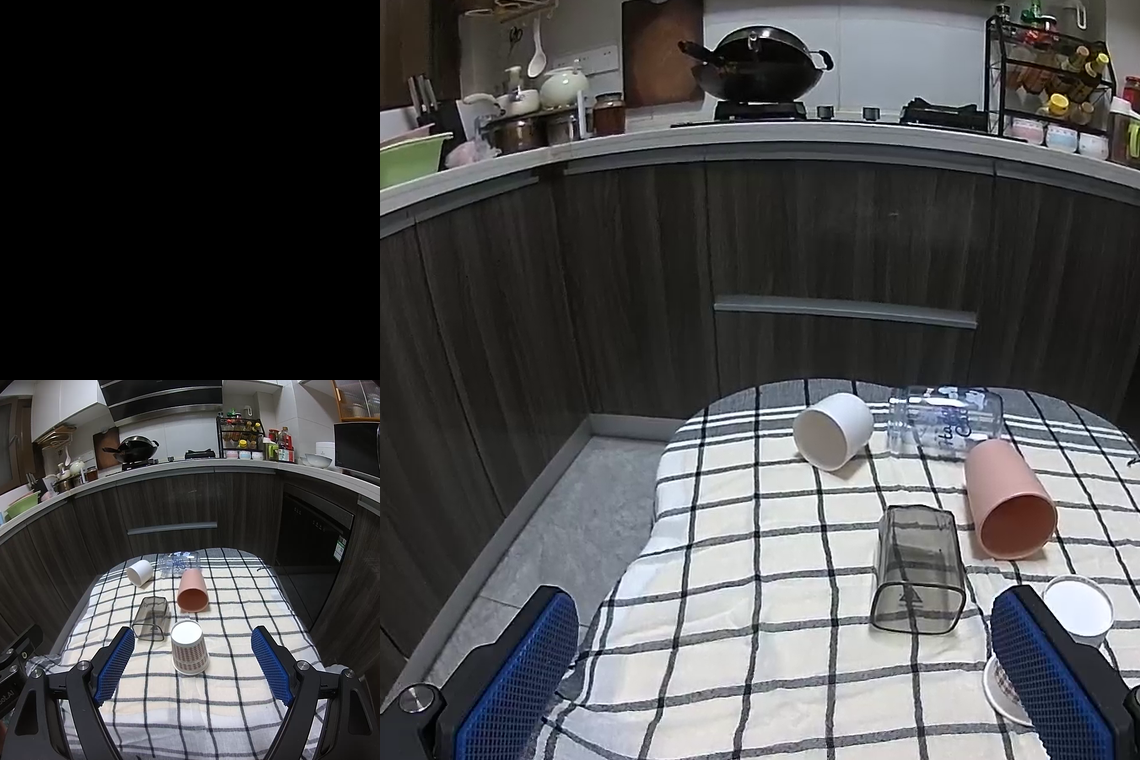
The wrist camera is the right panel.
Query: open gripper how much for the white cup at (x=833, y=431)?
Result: 86 mm
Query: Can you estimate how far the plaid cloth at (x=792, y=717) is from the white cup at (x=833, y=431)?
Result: 282 mm
